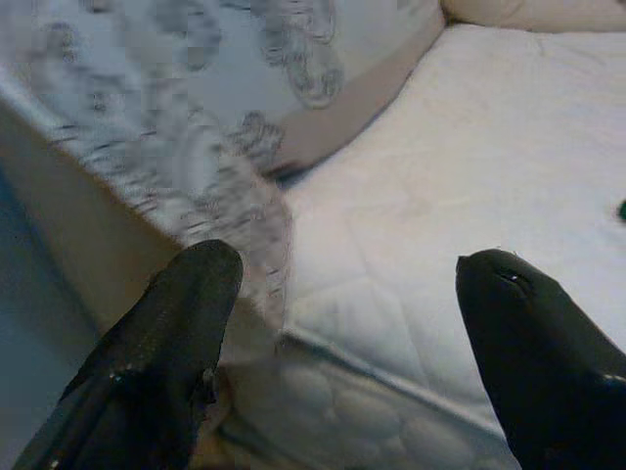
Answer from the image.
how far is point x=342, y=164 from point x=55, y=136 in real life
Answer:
Looks like 13.6 inches.
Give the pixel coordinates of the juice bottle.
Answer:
I don't see a juice bottle.
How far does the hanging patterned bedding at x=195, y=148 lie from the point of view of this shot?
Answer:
It's roughly 9.9 inches from the lens.
